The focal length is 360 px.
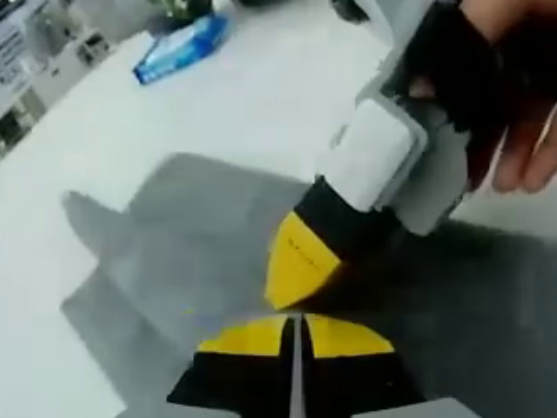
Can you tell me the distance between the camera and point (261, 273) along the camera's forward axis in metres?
0.217

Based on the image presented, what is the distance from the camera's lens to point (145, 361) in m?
0.206

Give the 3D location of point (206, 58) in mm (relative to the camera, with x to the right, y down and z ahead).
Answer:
(-119, -241, 533)

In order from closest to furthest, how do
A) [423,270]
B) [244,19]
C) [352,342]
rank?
[352,342] → [423,270] → [244,19]

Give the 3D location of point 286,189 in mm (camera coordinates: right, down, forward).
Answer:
(6, -14, 256)

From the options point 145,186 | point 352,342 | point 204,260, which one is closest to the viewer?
point 352,342

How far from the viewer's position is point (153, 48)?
1.964ft

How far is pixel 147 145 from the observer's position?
15.96 inches

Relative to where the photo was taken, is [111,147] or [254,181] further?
[111,147]

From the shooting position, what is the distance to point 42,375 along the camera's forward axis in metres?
0.226

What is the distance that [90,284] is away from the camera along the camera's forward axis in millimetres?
279

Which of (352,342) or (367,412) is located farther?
(352,342)

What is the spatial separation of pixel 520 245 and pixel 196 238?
21.6 centimetres

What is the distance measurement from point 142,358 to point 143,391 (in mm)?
25

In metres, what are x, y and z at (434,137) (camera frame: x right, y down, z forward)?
(0.050, -0.022, 0.105)

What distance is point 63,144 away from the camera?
0.590 meters

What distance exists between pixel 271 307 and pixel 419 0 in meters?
0.168

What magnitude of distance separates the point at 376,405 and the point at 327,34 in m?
0.430

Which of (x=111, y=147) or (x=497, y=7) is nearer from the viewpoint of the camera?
(x=497, y=7)

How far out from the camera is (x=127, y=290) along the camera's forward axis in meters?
0.255

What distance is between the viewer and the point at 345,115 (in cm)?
28.3

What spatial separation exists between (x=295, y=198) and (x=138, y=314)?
140 millimetres

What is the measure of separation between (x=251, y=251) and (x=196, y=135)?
185 millimetres
